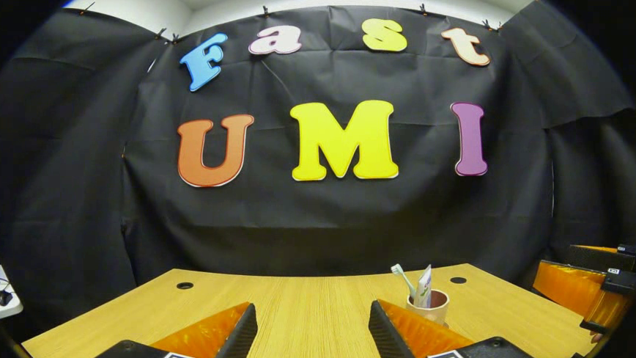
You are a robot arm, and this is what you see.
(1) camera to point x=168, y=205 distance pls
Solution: Depth: 703 millimetres.
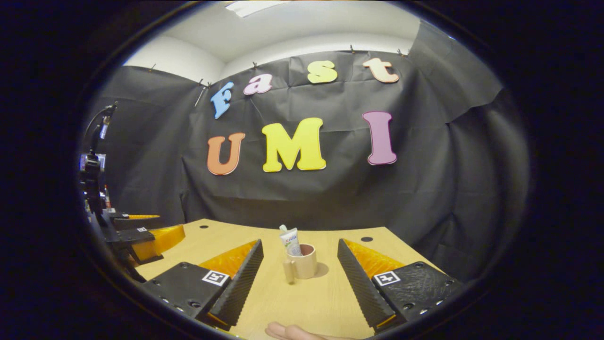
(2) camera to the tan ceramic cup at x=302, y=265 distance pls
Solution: Depth: 323 millimetres.
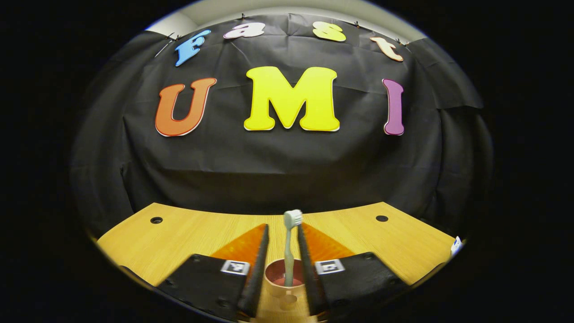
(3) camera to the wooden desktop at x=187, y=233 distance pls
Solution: Depth: 299 millimetres.
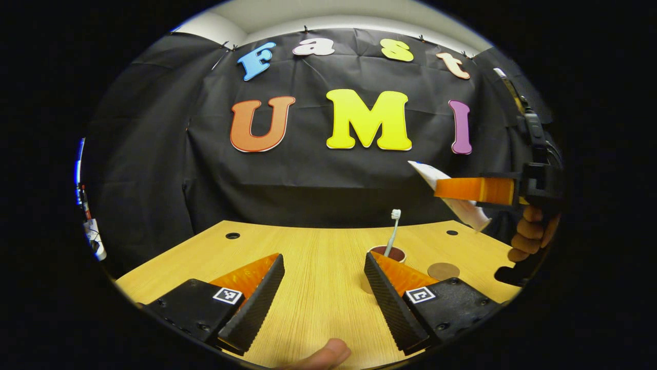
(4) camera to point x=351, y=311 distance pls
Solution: Depth: 200 millimetres.
